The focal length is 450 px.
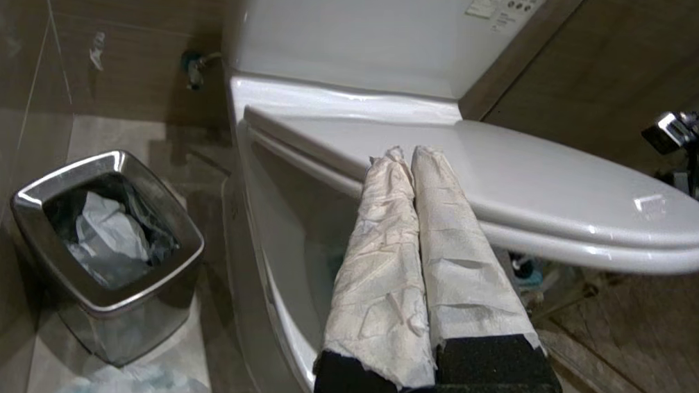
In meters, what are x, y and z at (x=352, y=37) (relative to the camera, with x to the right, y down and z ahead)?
(0.004, -0.222, 0.627)

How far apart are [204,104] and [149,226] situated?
17.42 inches

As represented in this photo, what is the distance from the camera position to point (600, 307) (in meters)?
1.097

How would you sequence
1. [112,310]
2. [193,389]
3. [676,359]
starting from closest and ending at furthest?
1. [112,310]
2. [193,389]
3. [676,359]

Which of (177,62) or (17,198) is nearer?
(17,198)

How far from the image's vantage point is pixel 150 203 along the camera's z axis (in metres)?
0.662

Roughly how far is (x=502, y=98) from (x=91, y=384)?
1031 millimetres

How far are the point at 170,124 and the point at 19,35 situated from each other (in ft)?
1.508

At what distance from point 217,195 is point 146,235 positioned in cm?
34.2

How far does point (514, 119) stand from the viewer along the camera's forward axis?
1.202 metres

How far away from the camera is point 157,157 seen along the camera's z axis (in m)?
1.018

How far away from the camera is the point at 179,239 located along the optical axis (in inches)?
24.97

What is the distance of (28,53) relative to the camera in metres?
0.655

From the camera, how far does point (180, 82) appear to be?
96.7 cm

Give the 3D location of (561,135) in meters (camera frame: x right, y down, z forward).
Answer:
(0.625, -0.181, 1.313)

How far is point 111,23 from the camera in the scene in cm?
81.4

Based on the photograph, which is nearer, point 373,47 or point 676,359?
point 373,47

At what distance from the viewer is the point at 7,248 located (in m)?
0.598

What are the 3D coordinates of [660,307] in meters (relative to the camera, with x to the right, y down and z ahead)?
(0.818, 0.292, 1.159)

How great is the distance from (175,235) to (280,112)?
22.6 centimetres

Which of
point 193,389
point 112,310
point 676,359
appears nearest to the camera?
point 112,310

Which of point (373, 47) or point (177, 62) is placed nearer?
point (373, 47)

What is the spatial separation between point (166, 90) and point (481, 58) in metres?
0.660
